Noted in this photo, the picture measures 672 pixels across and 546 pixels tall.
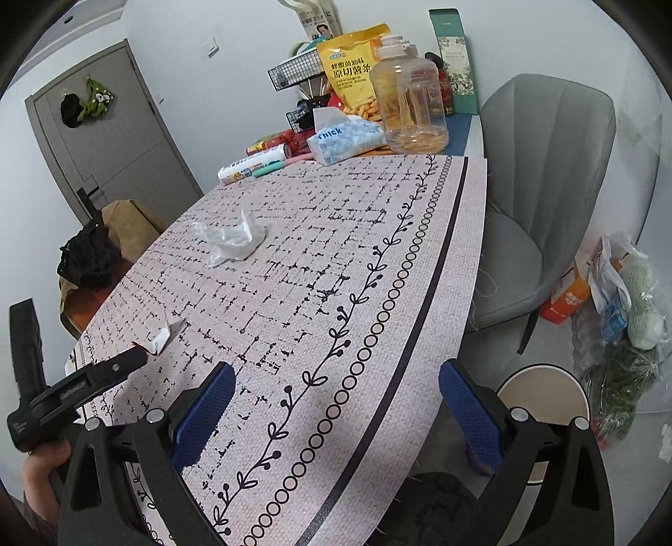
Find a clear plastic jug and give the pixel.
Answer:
(410, 105)

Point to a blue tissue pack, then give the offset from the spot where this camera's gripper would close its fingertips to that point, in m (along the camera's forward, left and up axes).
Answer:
(347, 141), offset (0.307, -0.020, 0.317)

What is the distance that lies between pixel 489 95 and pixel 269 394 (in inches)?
36.11

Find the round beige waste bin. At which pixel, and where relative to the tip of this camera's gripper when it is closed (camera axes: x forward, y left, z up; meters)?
(542, 391), offset (0.277, -0.463, -0.195)

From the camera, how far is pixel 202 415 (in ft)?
0.249

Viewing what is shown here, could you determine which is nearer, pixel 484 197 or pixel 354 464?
pixel 354 464

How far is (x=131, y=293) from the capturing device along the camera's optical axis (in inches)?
15.49

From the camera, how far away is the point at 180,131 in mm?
1292

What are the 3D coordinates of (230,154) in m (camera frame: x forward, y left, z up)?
(1.289, 0.622, 0.792)

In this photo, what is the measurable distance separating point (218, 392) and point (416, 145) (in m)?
0.460

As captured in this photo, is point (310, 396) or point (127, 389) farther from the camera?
point (127, 389)

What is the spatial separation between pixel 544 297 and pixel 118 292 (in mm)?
987

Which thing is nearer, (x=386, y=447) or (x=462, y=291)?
(x=386, y=447)

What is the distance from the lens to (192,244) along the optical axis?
0.421 m

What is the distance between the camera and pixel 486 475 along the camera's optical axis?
0.551m

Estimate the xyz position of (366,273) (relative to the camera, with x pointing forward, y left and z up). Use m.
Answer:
(0.238, -0.029, 0.013)

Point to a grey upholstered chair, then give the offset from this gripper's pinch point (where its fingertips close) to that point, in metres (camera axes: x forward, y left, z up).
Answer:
(546, 189), offset (0.328, -0.536, 0.288)

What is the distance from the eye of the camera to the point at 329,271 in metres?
0.255

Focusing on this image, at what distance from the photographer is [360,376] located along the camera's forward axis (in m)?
0.173

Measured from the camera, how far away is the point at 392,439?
0.449ft

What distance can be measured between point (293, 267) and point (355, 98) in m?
0.497
